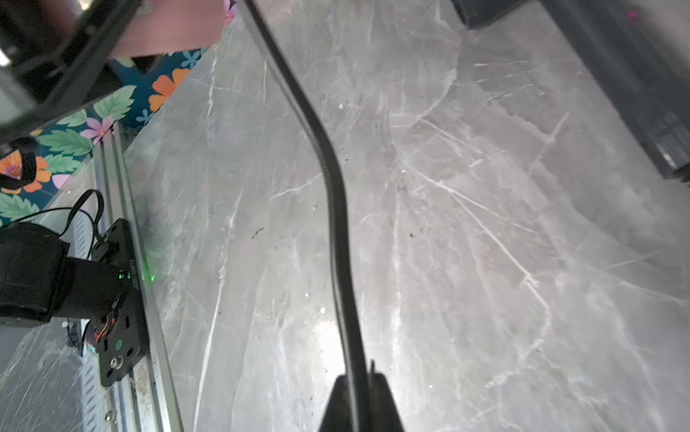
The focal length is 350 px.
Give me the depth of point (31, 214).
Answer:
67.5 cm
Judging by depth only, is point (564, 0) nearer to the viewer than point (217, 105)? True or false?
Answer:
True
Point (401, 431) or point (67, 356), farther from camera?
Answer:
Point (67, 356)
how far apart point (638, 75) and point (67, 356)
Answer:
66.1 cm
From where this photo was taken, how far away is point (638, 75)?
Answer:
20.0 cm
